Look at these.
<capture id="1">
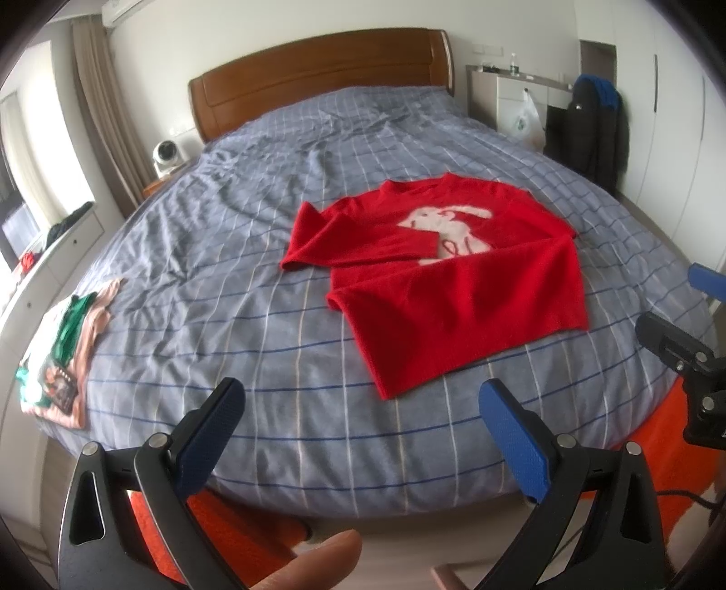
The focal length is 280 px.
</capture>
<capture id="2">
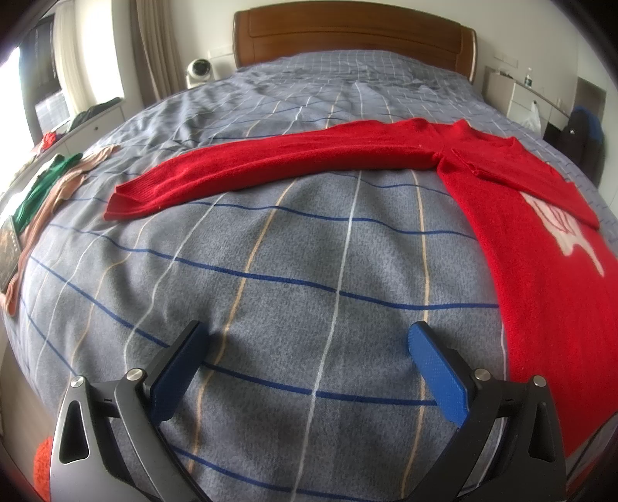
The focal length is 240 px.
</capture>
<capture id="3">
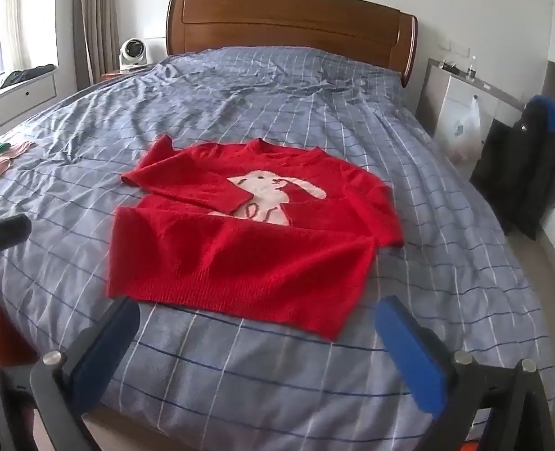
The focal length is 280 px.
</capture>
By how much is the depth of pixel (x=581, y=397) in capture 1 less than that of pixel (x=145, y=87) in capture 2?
108.1 centimeters.
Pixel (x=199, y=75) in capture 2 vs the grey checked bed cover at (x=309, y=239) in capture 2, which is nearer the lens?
The grey checked bed cover at (x=309, y=239) in capture 2.
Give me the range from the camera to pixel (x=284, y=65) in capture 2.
Roughly 105.4 centimeters.
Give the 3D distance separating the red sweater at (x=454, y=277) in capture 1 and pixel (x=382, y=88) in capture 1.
Roughly 156.3 centimeters.
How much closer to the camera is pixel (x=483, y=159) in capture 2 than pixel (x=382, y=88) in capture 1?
107.1 centimeters.
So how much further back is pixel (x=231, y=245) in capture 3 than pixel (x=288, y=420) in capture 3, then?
Roughly 10.0 centimeters.
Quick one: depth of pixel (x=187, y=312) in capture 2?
Roughly 10.4 centimeters.
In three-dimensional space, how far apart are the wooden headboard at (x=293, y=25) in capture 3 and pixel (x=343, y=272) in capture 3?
Roughly 179.4 centimeters.
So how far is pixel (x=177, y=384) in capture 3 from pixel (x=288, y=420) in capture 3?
Roughly 11.4 centimeters.
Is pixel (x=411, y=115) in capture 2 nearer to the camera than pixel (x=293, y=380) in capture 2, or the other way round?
Pixel (x=293, y=380) in capture 2.
